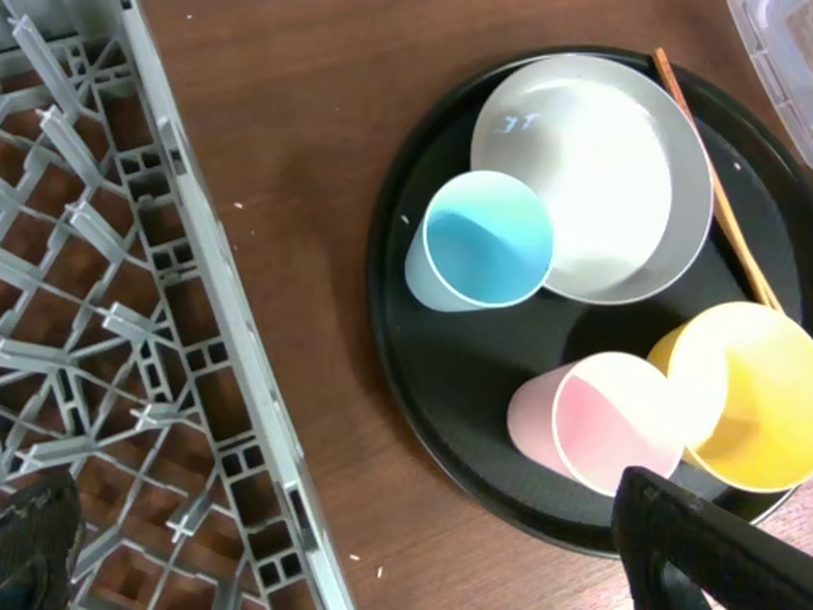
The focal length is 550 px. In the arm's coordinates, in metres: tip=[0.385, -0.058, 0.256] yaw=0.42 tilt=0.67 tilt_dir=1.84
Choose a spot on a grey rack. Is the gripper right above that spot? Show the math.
Grey rack: pixel (12, 305)
Going straight down, the gripper lands at: (300, 442)
Gap right in the picture ~ -0.180 m
Gap up in the picture ~ 0.080 m
Picture right, in the arm's axes = (cos(yaw), sin(yaw)) = (cos(0.42), sin(0.42)) = (0.913, 0.408)
Picture up, in the arm's axes = (-sin(yaw), cos(yaw)) = (-0.408, 0.913)
Move = gap right * picture right + gap up * picture up = -0.180 * (0.913, 0.408) + 0.080 * (-0.408, 0.913) = (-0.197, 0.000) m
Target = tip + move = (0.385, -0.058) + (-0.197, 0.000) = (0.188, -0.058) m
Distance to move = sqrt((-0.197)**2 + 0.000**2) = 0.197 m
Lined up (within 0.02 m)? 0.197 >= 0.02, so no
